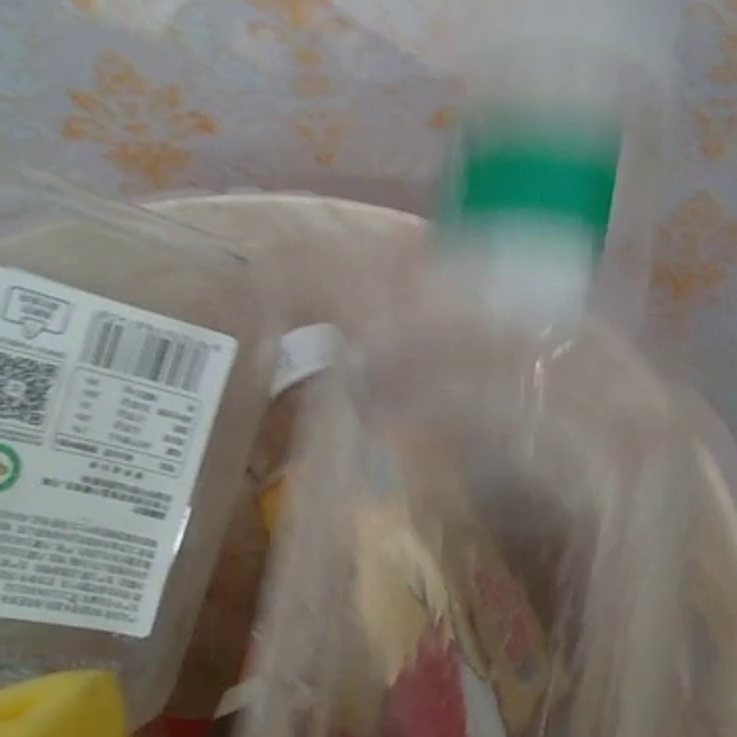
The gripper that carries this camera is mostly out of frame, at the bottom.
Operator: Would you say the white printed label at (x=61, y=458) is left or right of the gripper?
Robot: Left
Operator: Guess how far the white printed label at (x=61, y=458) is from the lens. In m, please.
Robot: 0.20 m
